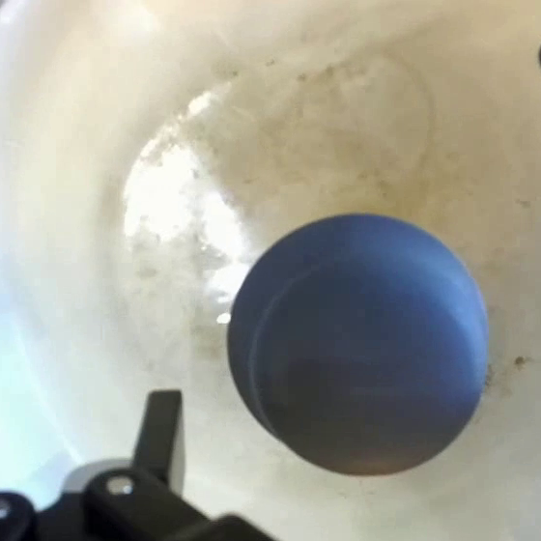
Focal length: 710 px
- the knob distance from viewpoint: 7 inches
